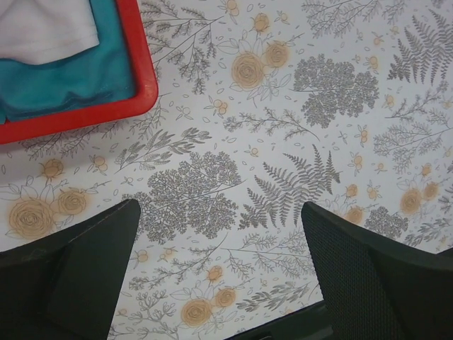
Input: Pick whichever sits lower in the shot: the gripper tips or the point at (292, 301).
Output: The point at (292, 301)
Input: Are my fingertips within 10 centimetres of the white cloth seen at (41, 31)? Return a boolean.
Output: False
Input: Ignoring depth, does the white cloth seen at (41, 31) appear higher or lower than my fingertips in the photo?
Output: Higher
